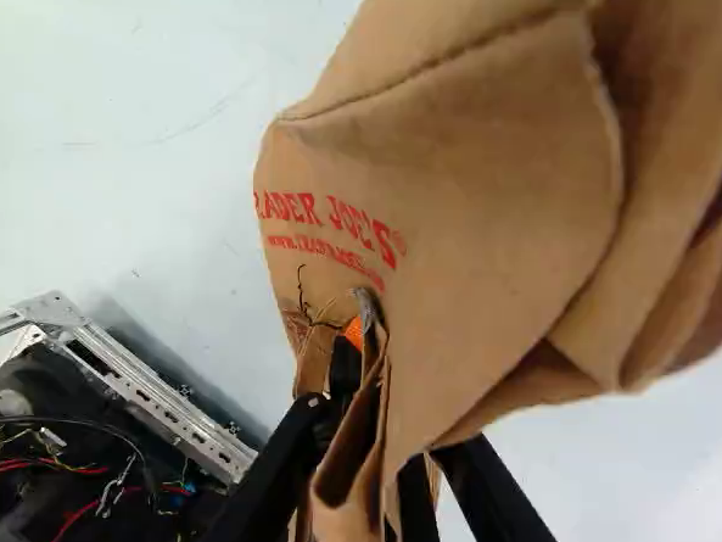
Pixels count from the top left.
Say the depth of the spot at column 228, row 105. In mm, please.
386 mm
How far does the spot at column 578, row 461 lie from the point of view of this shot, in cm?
50.1 cm
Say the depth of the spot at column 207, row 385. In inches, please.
19.9 in
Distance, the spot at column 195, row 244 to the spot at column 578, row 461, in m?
0.760 m
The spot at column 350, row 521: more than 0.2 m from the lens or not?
No
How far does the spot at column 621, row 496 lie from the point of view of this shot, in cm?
52.3 cm
